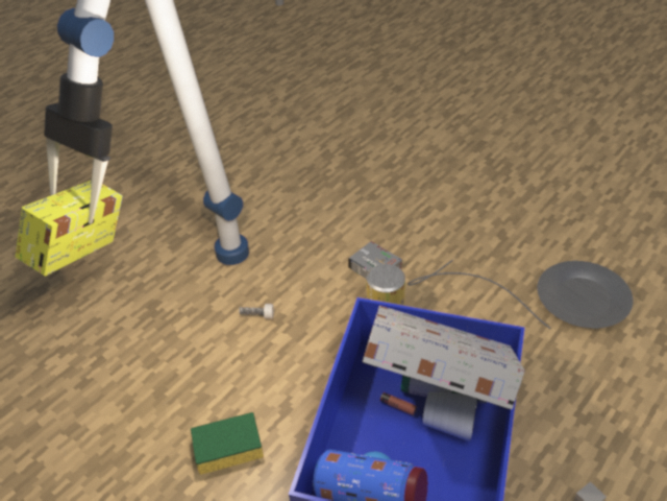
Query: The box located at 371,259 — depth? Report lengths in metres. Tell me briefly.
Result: Somewhere near 1.55 m.
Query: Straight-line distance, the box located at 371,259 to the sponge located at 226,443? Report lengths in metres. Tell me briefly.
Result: Close to 0.51 m.
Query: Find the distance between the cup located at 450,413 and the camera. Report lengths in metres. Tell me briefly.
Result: Around 1.22 m.
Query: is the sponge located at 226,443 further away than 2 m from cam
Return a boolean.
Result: False
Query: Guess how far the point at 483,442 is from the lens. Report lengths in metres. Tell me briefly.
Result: Maybe 1.26 m.
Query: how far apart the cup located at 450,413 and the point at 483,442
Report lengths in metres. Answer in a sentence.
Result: It's about 0.09 m.
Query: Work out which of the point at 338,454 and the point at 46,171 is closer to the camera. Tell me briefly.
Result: Going with the point at 338,454.
